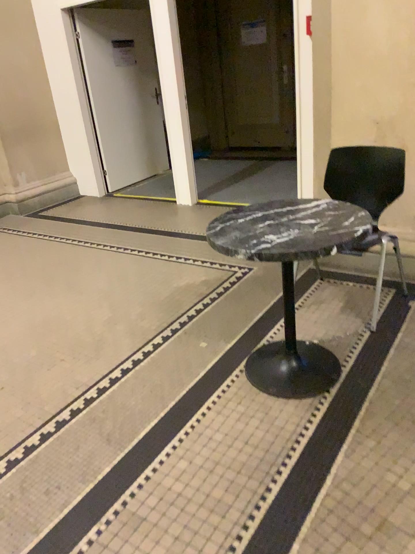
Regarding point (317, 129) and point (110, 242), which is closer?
point (317, 129)

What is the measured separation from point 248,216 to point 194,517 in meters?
1.11

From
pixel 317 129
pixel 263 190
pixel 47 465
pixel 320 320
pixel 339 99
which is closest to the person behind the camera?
pixel 47 465

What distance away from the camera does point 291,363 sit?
2105 millimetres

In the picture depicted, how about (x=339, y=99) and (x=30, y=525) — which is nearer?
(x=30, y=525)

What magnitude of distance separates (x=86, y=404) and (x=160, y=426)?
39 cm

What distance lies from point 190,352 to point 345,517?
1.10 meters

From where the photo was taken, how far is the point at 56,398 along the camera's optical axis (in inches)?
82.1

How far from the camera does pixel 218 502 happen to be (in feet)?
4.94

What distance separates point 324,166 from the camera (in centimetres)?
306

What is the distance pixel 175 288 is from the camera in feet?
9.82

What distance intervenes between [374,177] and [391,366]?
1.02 meters

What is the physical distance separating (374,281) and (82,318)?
1793 millimetres

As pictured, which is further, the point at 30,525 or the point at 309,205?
the point at 309,205

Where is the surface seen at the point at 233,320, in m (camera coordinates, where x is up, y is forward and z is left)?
(-0.27, 2.55, -0.15)

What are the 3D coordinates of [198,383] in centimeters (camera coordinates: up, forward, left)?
(-51, 209, 3)

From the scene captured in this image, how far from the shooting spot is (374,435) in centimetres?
169

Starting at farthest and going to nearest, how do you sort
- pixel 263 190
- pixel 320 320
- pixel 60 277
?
pixel 263 190 → pixel 60 277 → pixel 320 320

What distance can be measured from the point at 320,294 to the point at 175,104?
8.93 ft

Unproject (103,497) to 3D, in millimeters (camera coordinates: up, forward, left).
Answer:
(-774, 1564, 351)

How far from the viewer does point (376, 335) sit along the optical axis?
7.49ft

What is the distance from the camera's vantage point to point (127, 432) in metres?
1.84

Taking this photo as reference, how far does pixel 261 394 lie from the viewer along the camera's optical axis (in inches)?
77.1
